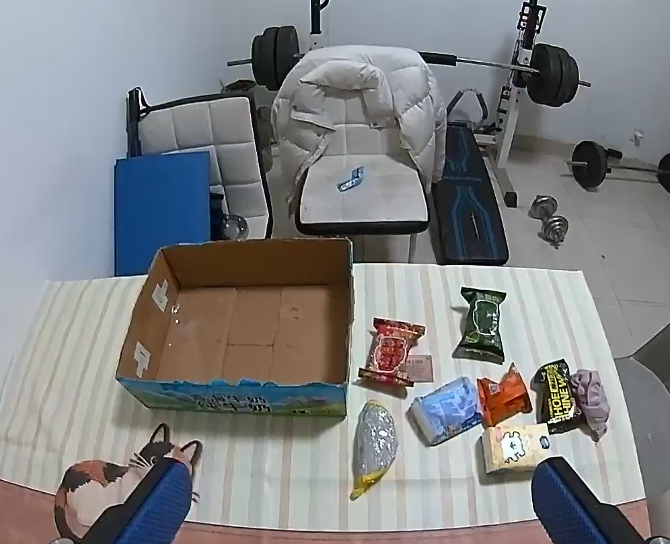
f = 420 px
[INFO] point [290, 475] distance from lens: 0.513 m
[INFO] distance from camera to point [490, 322]: 0.619 m
[INFO] nearer the camera, point [565, 160] or point [465, 160]: point [465, 160]
[INFO] point [436, 18] range from camera: 1.780 m
[INFO] viewer distance to point [292, 373]: 0.611 m
